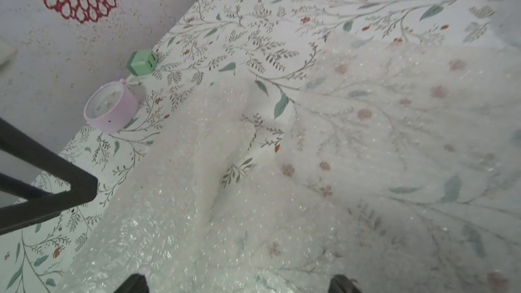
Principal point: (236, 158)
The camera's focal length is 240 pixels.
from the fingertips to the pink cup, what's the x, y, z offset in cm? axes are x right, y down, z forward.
(-21.7, -12.6, 31.5)
